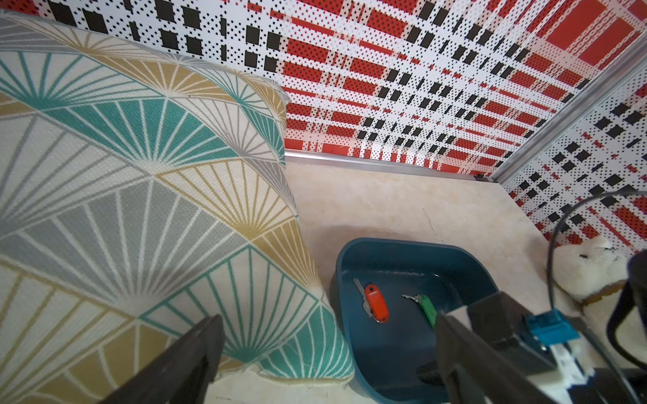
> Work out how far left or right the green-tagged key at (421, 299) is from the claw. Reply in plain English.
From here, 14.3 cm to the right.
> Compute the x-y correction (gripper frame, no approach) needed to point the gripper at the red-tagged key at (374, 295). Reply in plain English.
Move 6.7 cm to the right and 17.1 cm down.
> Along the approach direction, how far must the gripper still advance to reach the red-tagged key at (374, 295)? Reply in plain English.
16.8 cm or so.
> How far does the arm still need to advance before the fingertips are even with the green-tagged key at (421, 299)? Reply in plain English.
18.1 cm or so.
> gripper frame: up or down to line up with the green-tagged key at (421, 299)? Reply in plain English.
Go down.
